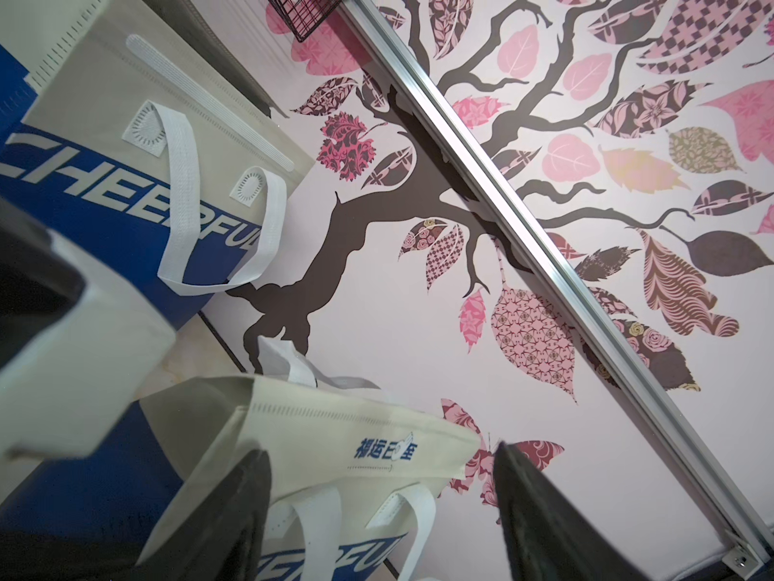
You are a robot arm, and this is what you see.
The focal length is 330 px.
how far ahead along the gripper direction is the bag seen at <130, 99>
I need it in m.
0.163 m.
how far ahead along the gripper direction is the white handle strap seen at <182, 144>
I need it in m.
0.185 m.
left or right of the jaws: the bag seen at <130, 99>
Left.
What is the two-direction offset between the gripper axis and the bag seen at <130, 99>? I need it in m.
Left: 0.158 m, up: 0.090 m.
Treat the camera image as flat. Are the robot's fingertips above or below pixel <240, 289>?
Below.
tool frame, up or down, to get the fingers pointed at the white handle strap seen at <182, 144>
Up.
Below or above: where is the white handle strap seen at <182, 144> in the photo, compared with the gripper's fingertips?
Above.
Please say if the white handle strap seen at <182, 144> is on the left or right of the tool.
Left.
